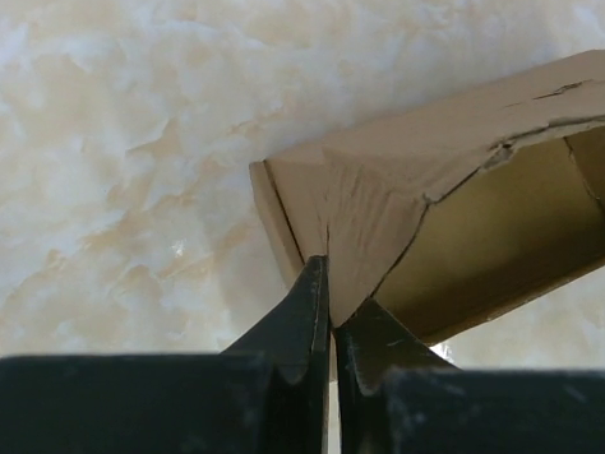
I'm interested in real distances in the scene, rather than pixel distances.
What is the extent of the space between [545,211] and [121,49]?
0.238 metres

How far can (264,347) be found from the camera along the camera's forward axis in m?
0.083

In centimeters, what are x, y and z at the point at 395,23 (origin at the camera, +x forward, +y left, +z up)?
(26.1, -5.0, 11.0)

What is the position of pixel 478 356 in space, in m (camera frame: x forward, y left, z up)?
(0.269, -0.096, -0.071)

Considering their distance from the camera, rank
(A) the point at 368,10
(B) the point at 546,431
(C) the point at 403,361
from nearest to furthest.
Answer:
(B) the point at 546,431 → (C) the point at 403,361 → (A) the point at 368,10

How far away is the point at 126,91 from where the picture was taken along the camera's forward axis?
0.237 metres

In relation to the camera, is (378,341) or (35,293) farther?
(35,293)

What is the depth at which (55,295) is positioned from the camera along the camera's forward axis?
23.1 cm

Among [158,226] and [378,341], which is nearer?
[378,341]

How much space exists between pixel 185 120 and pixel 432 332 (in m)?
0.161

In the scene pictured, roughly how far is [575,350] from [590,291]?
0.116 feet

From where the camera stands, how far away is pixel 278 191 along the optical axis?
0.244m

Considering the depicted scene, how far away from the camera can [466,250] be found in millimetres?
267

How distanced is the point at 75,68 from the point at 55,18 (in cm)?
2.5

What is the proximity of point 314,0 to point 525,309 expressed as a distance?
0.204 m

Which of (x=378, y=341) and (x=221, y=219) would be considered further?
(x=221, y=219)

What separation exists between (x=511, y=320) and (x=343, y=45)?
0.578 feet

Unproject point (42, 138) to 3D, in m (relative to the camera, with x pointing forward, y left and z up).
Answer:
(0.230, 0.118, 0.040)

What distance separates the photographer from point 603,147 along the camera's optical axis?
0.817ft

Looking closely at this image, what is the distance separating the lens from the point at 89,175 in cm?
23.4

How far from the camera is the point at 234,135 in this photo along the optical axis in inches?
9.67

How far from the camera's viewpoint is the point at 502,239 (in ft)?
0.887

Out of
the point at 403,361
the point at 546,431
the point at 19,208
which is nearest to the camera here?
the point at 546,431
